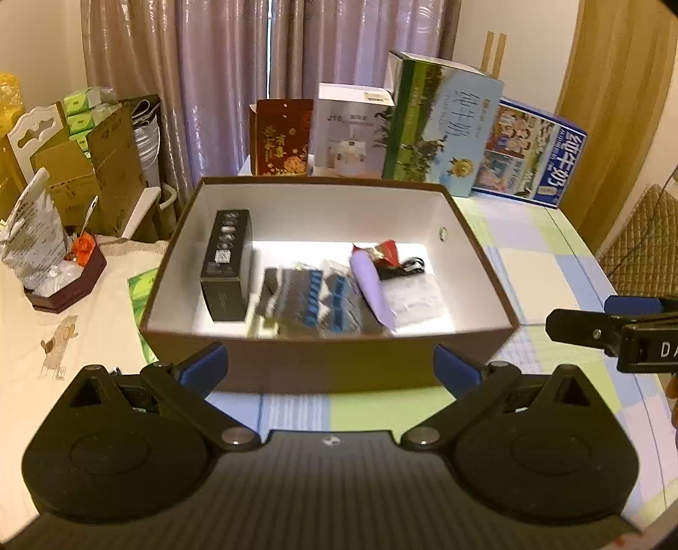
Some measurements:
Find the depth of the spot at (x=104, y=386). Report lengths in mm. Estimated at 67 mm.
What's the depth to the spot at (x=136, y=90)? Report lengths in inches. 47.4 in from the camera.
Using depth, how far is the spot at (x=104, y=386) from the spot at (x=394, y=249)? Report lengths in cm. Looks like 41.3 cm.
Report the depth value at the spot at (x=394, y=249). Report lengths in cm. Looks like 44.6 cm.
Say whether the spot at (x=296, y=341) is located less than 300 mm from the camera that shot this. Yes.
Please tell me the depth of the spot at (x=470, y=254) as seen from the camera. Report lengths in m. I'd estimate 0.351 m.
